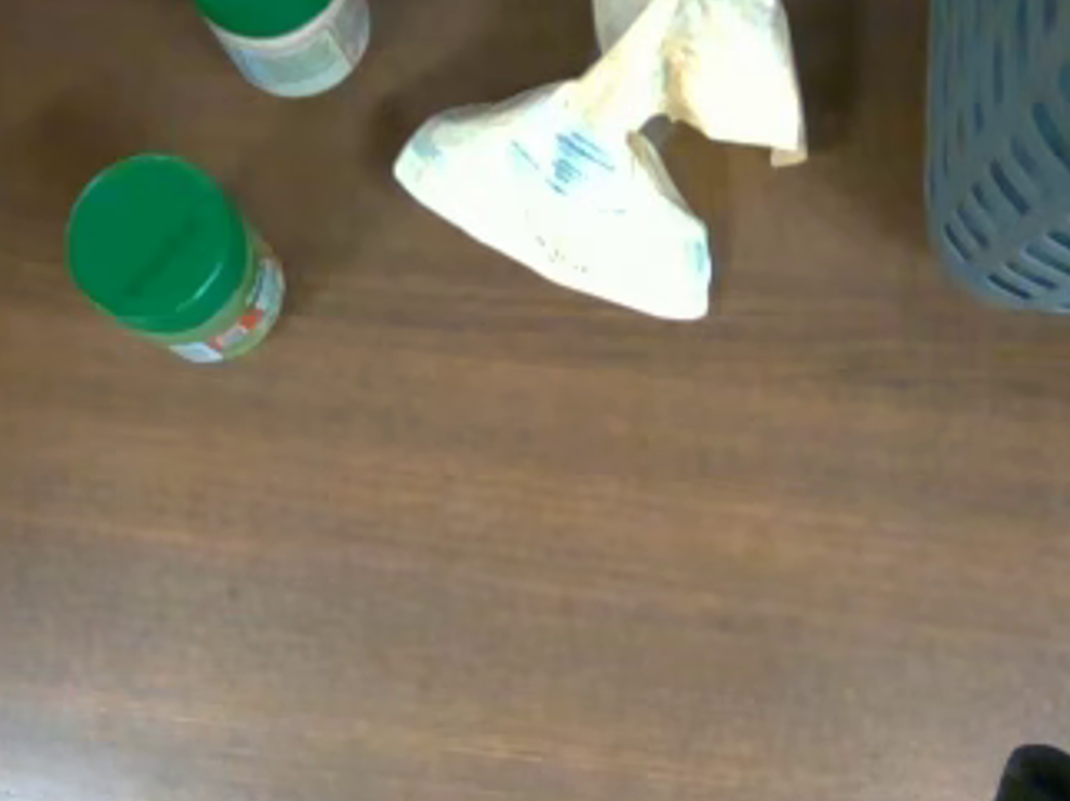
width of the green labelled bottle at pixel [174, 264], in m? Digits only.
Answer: 0.063
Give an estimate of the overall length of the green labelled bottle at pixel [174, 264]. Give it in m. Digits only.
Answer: 0.093
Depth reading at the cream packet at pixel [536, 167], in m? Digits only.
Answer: 0.426
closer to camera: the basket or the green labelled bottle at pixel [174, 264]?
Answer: basket
